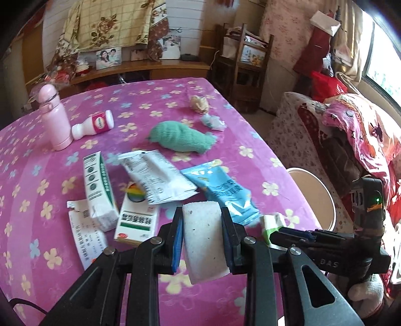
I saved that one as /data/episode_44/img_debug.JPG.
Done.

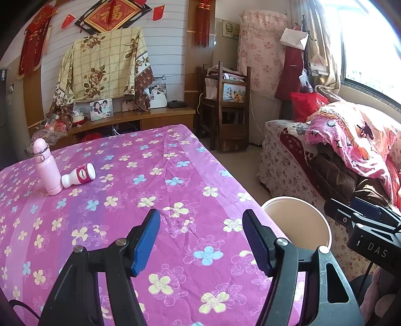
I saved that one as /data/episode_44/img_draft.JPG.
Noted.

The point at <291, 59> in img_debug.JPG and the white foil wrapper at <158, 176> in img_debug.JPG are 176.7 centimetres apart.
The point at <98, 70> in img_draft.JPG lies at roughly 101.4 centimetres from the camera.
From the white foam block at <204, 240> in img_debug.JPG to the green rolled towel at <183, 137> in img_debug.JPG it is 22.3 centimetres.
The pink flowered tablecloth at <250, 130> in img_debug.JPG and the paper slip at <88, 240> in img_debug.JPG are 44.8 centimetres apart.
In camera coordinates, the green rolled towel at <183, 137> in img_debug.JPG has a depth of 28.6 centimetres.
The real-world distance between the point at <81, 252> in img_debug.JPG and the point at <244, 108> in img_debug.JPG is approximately 160.6 centimetres.
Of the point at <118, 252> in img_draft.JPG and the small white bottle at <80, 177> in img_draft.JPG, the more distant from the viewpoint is the small white bottle at <80, 177> in img_draft.JPG.
